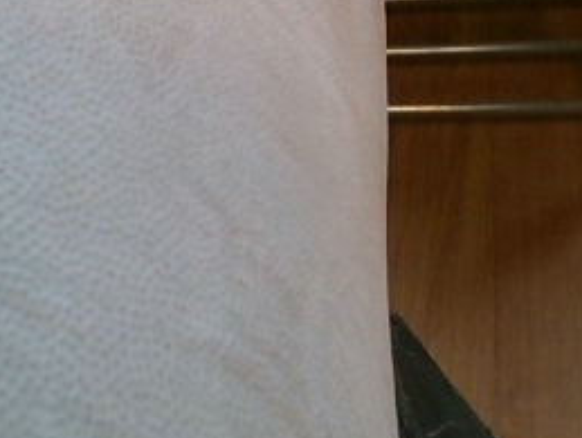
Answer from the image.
Operator: How much distance separates the camera from pixel (187, 1)?
A: 19.3 cm
B: 11.1 cm
C: 3.7 cm
D: 6.4 cm
Robot: D
Operator: How far is pixel (243, 344) away from pixel (183, 326)?
Robot: 0.5 cm
Operator: Need depth of pixel (131, 198) from the camera.
A: 6.0 cm
B: 3.0 cm
C: 4.2 cm
D: 2.1 cm
Robot: A
Operator: Find the distance between pixel (250, 223) and the camera.
A: 13.6 cm
B: 9.4 cm
C: 4.5 cm
D: 6.5 cm
Robot: D
Operator: What's the length of the vector from pixel (131, 198) to pixel (187, 1)?
Robot: 1.6 cm
Operator: How far is pixel (273, 245) located from pixel (250, 223)?
Robot: 0.3 cm
